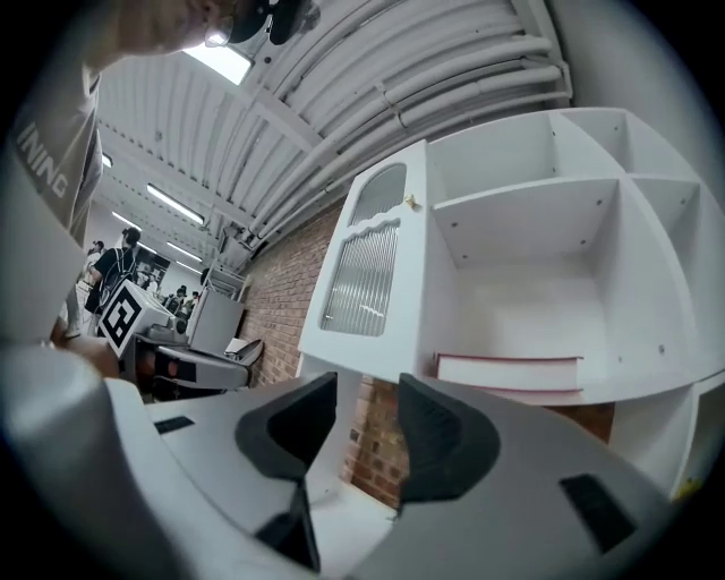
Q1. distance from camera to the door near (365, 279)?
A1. 0.344 m

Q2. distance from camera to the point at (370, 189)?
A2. 0.498 m

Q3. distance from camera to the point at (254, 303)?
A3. 1.917 m

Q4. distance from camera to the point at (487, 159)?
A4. 0.388 m

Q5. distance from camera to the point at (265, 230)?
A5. 2.047 m

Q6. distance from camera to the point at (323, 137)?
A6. 1.239 m

